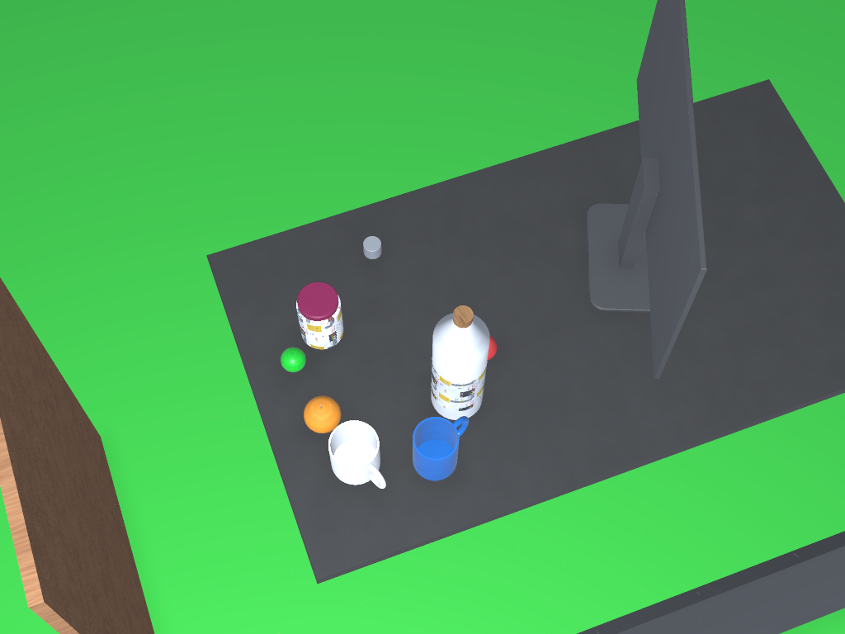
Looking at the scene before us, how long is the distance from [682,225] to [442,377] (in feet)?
1.462

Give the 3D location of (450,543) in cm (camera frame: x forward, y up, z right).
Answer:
(264.3, -48.3, 5.9)

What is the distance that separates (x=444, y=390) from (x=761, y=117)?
0.878 metres

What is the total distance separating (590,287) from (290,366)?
1.795ft

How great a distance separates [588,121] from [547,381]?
3.912ft

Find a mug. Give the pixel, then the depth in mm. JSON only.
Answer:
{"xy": [436, 446], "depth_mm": 2068}

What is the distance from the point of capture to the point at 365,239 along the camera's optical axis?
7.265ft

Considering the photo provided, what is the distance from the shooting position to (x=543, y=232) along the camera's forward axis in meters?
2.258

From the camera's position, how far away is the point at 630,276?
7.240 ft

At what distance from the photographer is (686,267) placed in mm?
1757

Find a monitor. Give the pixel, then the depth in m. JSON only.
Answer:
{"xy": [655, 199], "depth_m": 2.005}

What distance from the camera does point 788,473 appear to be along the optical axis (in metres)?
2.718

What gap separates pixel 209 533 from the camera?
2650 millimetres

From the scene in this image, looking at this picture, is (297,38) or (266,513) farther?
(297,38)

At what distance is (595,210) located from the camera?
2269 mm

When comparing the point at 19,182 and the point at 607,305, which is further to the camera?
the point at 19,182

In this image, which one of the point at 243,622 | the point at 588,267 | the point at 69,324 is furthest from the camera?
the point at 69,324

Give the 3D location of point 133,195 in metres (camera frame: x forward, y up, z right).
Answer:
(3.028, 0.298, -0.707)

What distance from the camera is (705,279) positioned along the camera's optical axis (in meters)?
2.217
